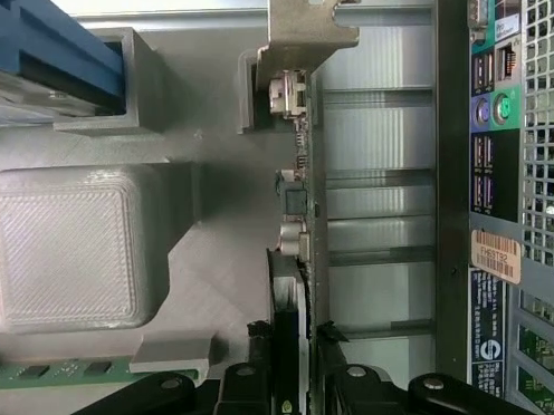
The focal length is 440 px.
Input: What's the depth to the spot at pixel (460, 213)?
(A) 210 millimetres
(B) 101 millimetres
(C) 49 millimetres
Output: (A)
Input: quick q: the spot at pixel (101, 306) under 40 millimetres from the cam?
(A) No
(B) Yes
Output: (A)
Input: How far off is the spot at pixel (86, 47) from whoever took this picture?
(A) 208 millimetres
(B) 138 millimetres
Output: (B)
Input: How far does the camera sit from the spot at pixel (331, 87)?
(A) 127 millimetres
(B) 74 millimetres
(C) 44 millimetres
(D) 217 millimetres
Output: (D)
Input: Which one is less deep in the scene, the spot at pixel (304, 380) or the spot at pixel (390, 343)?
(A) the spot at pixel (390, 343)
(B) the spot at pixel (304, 380)
Output: (B)
Input: i need the depth for the spot at pixel (402, 269)
(A) 71 millimetres
(B) 40 millimetres
(C) 128 millimetres
(D) 229 millimetres
Output: (D)
Input: Give me the direct distance from the spot at pixel (460, 213) to the spot at pixel (390, 343).
(A) 31 millimetres
(B) 19 millimetres
(C) 49 millimetres
(D) 78 millimetres
Output: (D)
